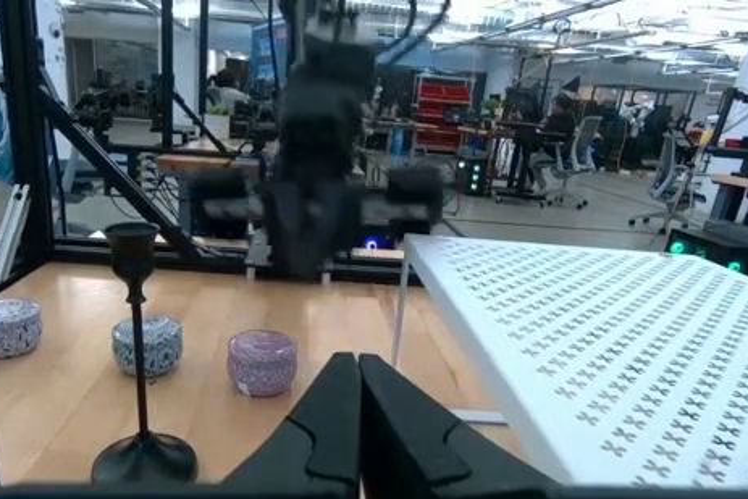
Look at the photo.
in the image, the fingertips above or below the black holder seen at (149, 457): above
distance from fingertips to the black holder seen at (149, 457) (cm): 27.8
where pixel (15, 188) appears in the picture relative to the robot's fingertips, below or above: above
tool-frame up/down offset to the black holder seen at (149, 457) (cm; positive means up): -17.0
